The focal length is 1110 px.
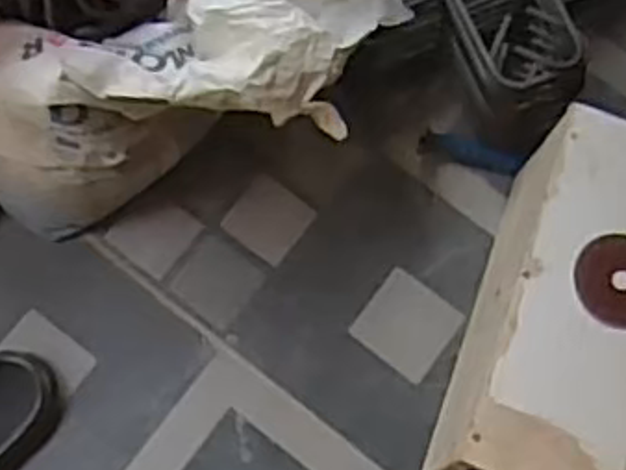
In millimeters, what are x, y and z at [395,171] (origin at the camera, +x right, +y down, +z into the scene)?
(85, -66, 1143)

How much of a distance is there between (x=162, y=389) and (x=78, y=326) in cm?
10.3

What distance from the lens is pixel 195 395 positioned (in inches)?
42.68

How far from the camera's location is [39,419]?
3.478 ft

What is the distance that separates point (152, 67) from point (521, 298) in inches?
13.96

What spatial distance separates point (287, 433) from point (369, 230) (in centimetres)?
21.9

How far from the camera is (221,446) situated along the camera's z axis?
1.075 m

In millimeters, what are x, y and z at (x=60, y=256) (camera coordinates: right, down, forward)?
(-251, 21, 1093)

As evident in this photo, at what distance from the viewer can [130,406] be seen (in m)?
1.080

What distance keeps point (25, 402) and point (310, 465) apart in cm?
27.7

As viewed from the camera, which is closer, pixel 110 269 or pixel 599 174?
pixel 599 174

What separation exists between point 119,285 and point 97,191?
0.118 m

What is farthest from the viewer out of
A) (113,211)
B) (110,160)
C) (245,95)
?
(113,211)

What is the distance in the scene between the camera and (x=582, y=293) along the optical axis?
36.41 inches

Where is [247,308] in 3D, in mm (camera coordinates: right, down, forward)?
(-66, 73, 1110)

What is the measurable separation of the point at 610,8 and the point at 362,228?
36.1cm

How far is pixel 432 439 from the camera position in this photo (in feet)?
3.582

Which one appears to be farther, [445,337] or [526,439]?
[445,337]

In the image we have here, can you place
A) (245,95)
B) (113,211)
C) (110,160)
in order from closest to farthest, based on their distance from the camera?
(245,95) → (110,160) → (113,211)

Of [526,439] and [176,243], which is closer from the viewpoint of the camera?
[526,439]

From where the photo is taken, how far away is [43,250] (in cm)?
109.3

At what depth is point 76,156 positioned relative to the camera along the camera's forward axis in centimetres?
96.6

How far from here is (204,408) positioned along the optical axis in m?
1.081
